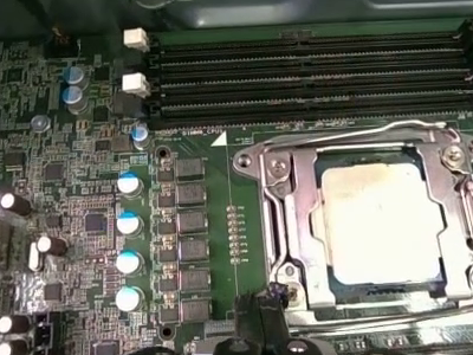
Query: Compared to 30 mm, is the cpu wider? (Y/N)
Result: Y.
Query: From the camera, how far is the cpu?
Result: 174 mm.
